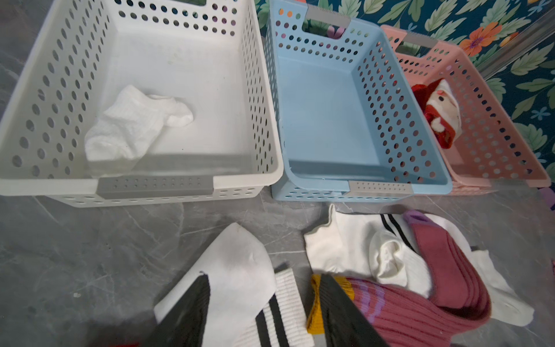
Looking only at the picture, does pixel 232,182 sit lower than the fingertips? No.
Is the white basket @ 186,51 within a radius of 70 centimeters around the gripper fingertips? yes
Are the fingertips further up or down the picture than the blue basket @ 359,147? In the picture, the fingertips appear further down.
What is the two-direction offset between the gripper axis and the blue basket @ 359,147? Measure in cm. To line the gripper up with the blue basket @ 359,147 in its own frame, it should move 15.6 centimeters to the right and 2.3 centimeters down.
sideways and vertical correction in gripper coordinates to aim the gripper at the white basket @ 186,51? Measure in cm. You'd move 13.1 centimeters to the left and 11.2 centimeters up.
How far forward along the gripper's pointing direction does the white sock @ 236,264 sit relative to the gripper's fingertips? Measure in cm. The white sock @ 236,264: 7.7 centimeters.
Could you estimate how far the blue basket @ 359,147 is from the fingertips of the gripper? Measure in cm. It's 29.7 centimeters.
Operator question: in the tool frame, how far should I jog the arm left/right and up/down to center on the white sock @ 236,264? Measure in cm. The sideways and vertical offset from the gripper's axis to the white sock @ 236,264 is 3.3 centimeters to the left and 8.0 centimeters down.
